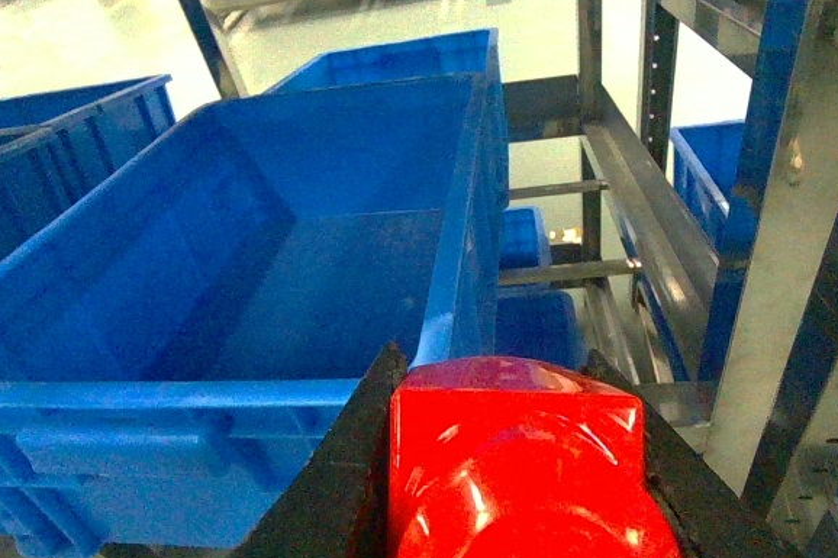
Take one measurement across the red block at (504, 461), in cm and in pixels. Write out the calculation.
Real size: about 3.0 cm
Endpoints: (389, 461), (644, 461)
Apparent size = 644 - 389 = 255 px
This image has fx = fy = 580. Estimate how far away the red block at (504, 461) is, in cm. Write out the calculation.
Depth = focal length * real size / apparent size = 580 * 3.0 / 255 = 6.8 cm
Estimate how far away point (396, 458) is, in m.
0.068
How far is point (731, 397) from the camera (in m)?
0.387
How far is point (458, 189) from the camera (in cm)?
39.9
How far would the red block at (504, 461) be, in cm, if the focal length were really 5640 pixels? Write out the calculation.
Depth = focal length * real size / apparent size = 5640 * 3.0 / 255 = 66.4 cm
